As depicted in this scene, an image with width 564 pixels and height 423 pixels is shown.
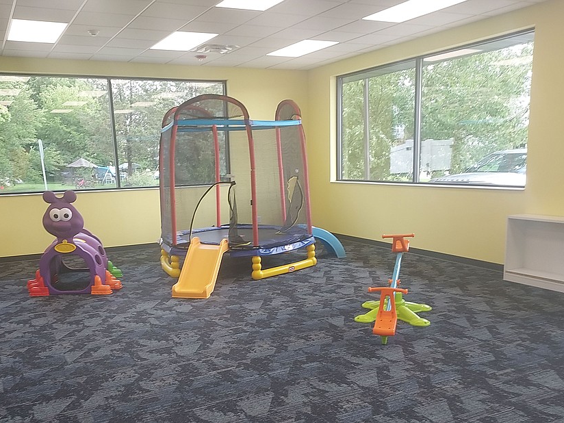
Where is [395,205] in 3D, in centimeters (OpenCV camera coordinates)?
(163, -8, 669)

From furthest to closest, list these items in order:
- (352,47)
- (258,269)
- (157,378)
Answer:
1. (352,47)
2. (258,269)
3. (157,378)

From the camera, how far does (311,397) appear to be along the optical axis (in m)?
2.66

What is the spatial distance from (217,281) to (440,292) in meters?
2.36

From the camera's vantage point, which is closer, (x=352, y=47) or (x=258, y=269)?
(x=258, y=269)

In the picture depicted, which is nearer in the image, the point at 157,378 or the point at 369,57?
the point at 157,378

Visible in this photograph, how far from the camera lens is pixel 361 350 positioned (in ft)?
10.7

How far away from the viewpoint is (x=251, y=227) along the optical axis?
6.71 metres

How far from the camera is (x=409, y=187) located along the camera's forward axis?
6.47 meters

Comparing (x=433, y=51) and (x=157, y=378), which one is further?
(x=433, y=51)

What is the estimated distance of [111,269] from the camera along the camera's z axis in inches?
217

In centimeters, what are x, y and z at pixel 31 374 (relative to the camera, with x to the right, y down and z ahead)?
(-167, 109, 294)

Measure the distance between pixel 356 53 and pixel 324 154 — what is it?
1761 millimetres

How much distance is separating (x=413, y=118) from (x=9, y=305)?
5445 mm

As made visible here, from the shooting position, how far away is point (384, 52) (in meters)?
6.62

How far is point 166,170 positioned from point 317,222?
11.0 ft

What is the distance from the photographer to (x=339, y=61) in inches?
292

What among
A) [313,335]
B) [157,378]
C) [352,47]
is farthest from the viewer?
[352,47]

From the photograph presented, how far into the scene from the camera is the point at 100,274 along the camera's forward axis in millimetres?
4855

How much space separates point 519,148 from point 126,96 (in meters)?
5.42

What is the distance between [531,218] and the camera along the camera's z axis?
4775mm

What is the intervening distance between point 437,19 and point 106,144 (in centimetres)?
486

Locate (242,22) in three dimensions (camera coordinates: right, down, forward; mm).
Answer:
(-434, -2070, 4978)
